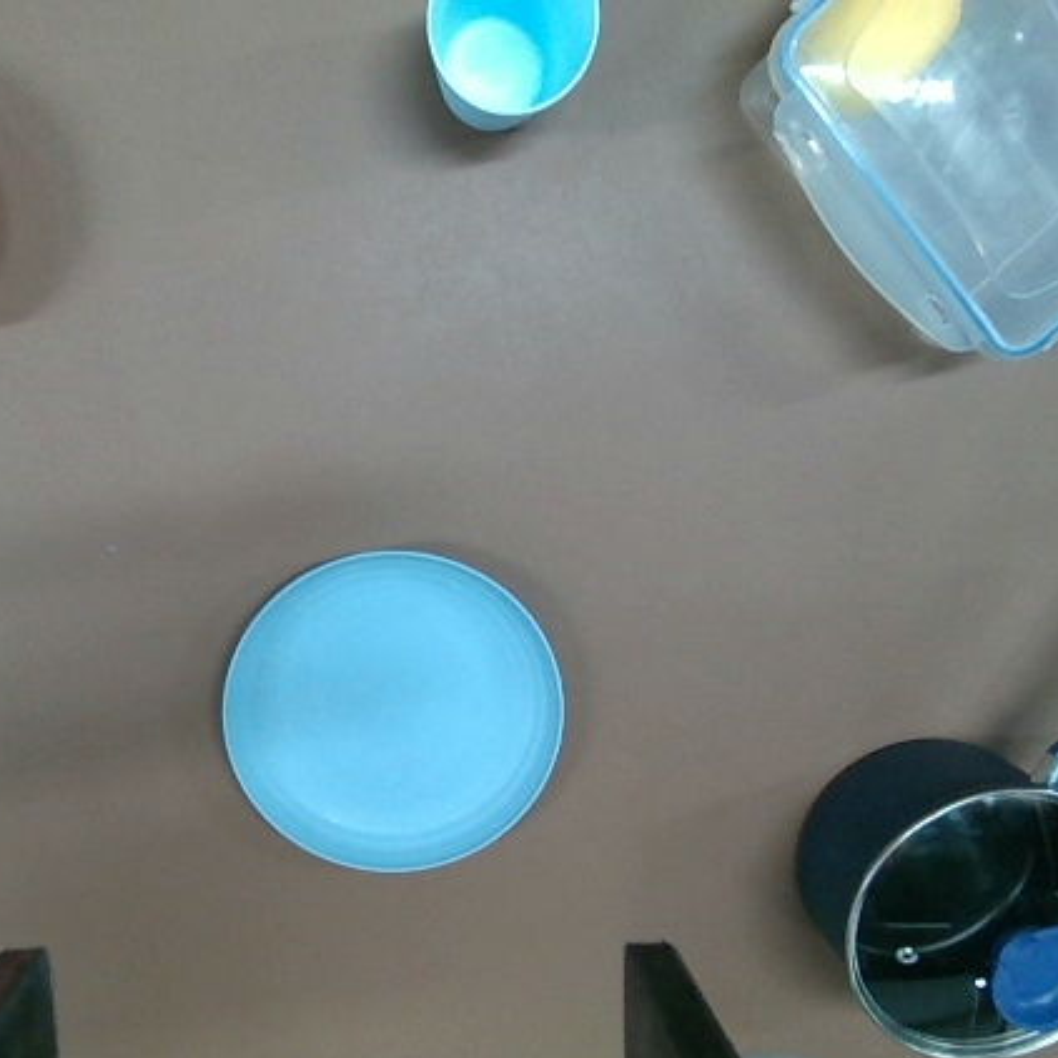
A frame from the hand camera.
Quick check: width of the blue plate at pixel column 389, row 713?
That'd be about 20 cm.

